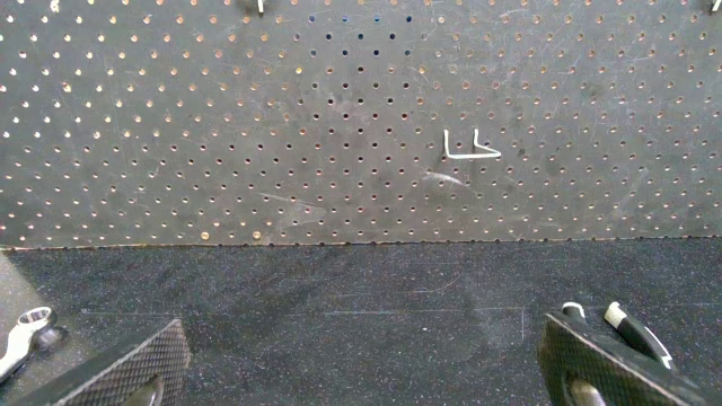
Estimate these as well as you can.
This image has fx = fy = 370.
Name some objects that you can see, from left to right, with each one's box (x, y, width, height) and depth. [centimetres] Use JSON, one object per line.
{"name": "silver wrench", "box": [0, 307, 58, 76], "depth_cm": 27.6}
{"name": "black and white handle", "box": [605, 301, 72, 71], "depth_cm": 25.9}

